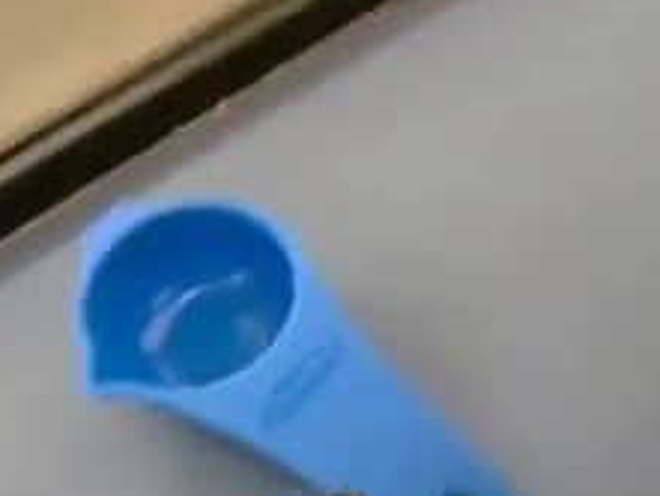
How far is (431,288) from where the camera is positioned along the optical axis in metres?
0.284

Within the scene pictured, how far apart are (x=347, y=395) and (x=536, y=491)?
0.053 metres

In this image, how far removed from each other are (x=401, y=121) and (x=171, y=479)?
0.450ft

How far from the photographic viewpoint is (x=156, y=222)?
28.3 centimetres

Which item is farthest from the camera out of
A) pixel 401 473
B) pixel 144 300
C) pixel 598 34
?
pixel 598 34

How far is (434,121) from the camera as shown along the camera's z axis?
1.062 ft

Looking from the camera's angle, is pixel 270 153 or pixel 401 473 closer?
pixel 401 473

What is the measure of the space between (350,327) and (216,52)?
0.136m

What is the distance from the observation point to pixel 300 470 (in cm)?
23.7

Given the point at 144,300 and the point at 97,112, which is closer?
the point at 144,300

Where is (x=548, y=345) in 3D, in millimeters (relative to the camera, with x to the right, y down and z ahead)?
(60, 27, 261)

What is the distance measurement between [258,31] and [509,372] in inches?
6.22

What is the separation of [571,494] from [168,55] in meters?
0.206

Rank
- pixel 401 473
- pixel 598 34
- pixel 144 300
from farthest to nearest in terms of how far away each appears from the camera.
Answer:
pixel 598 34, pixel 144 300, pixel 401 473

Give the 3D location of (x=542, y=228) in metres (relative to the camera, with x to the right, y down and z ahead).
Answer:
(0.064, -0.006, 0.286)

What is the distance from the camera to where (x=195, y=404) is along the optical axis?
0.813ft

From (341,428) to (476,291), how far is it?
0.065 m

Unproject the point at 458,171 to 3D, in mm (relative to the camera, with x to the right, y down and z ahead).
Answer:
(41, -24, 308)

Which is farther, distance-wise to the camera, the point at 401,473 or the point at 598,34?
the point at 598,34

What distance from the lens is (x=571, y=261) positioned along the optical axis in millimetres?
276

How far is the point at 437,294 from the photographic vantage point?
0.924 ft

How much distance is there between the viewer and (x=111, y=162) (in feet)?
1.140

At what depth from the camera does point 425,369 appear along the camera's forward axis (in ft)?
0.878
